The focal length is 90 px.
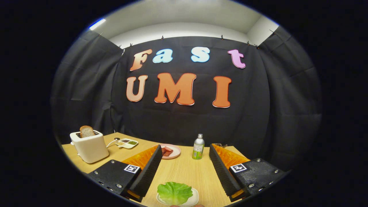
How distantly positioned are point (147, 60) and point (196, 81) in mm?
652

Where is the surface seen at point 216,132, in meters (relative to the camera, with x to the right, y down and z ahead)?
(0.256, 0.245, 0.750)

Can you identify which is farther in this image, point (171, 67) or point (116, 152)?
point (171, 67)

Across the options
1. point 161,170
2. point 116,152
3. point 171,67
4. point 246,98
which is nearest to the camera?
point 161,170

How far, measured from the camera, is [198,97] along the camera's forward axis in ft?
2.546

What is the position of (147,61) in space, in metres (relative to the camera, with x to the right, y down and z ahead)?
(-0.441, -0.597, 0.884)

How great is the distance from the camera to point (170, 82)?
807 millimetres

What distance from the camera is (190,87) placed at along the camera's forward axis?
780 mm

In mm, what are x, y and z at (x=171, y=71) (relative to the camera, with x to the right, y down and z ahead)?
(-148, -385, 825)

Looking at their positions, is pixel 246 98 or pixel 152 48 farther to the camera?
pixel 152 48

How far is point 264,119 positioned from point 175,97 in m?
0.904

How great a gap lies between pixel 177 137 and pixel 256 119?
0.768 m

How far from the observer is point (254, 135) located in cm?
70.0

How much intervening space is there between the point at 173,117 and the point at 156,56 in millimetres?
782

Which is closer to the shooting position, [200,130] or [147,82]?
[200,130]

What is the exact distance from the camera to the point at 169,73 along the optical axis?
0.826m

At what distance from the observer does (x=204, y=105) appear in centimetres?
76.9

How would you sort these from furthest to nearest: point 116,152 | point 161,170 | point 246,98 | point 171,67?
point 171,67 → point 246,98 → point 116,152 → point 161,170

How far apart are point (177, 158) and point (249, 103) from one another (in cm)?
79.3

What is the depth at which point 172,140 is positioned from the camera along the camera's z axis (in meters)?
0.795

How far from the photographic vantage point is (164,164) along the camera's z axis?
0.393 metres

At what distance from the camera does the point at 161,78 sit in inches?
32.36

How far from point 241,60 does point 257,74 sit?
25.2 cm
